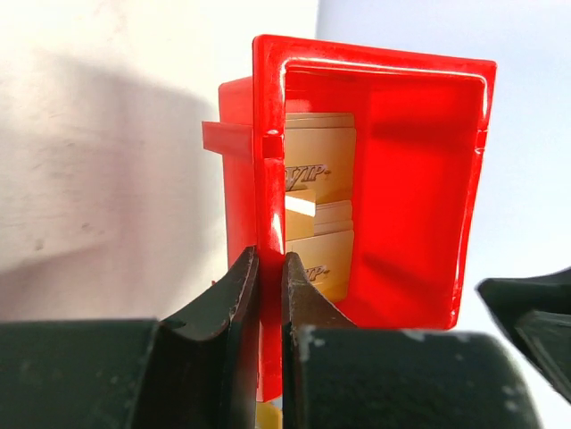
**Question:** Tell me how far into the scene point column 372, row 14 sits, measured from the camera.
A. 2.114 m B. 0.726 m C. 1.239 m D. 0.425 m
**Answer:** B. 0.726 m

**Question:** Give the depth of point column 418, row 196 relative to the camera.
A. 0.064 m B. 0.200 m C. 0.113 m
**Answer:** B. 0.200 m

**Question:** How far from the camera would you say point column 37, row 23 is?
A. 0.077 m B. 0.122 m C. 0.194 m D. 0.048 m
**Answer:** B. 0.122 m

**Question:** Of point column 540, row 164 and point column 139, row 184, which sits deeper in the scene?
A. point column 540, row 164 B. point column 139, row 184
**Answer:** A. point column 540, row 164

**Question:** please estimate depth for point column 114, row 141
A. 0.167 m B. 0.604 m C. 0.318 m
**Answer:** A. 0.167 m

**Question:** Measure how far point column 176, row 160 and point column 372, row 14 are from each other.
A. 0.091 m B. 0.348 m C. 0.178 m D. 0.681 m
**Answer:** D. 0.681 m

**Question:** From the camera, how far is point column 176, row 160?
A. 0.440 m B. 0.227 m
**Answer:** B. 0.227 m

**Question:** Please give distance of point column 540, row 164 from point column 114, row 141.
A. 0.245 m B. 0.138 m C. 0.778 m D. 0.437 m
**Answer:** C. 0.778 m

